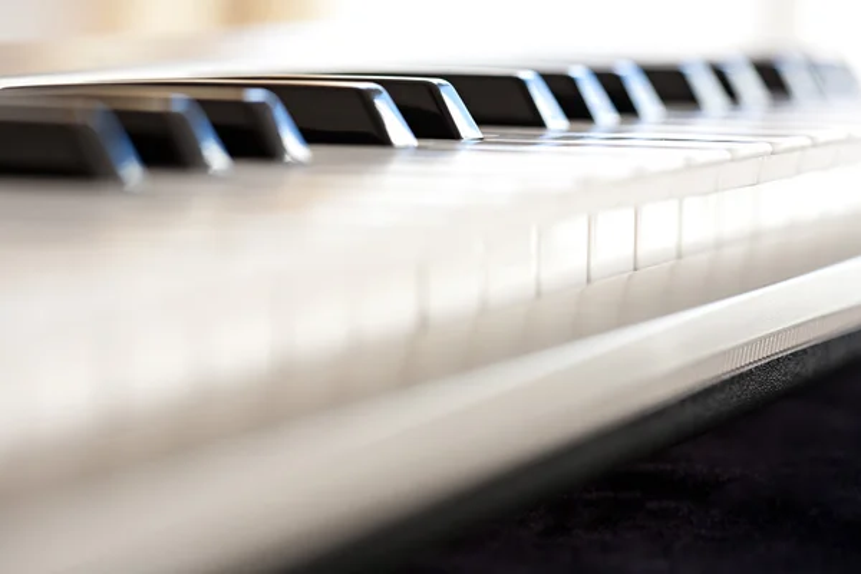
<question>Tell me how far into the scene the black piano key at [322, 109] sits, measured from the camera. In cm, please.</question>
<answer>About 63.8 cm</answer>
<question>Find the distance between the white piano key at [511, 267] and the black piano key at [322, 109]. In cm, please.</question>
<answer>About 12.2 cm</answer>
<question>How far into the scene is the white piano key at [511, 267], counting from the camera? In cm, please.</question>
<answer>About 53.3 cm</answer>
<question>Taking depth into account, what's the distance between the spot at [597, 373] and the spot at [243, 138]? In cm, please.</question>
<answer>About 10.3 cm</answer>
<question>depth from camera for the spot at [184, 335]
In cm, please.</question>
<answer>About 43.4 cm</answer>
<question>How far away from the viewer does the spot at [597, 373] sit? In cm, please.</question>
<answer>About 58.5 cm</answer>
<question>Need depth of the spot at [243, 138] from the camera. In cm, please.</question>
<answer>About 58.6 cm</answer>
<question>Depth reading at the spot at [226, 438]? In cm, please.</question>
<answer>About 45.4 cm</answer>
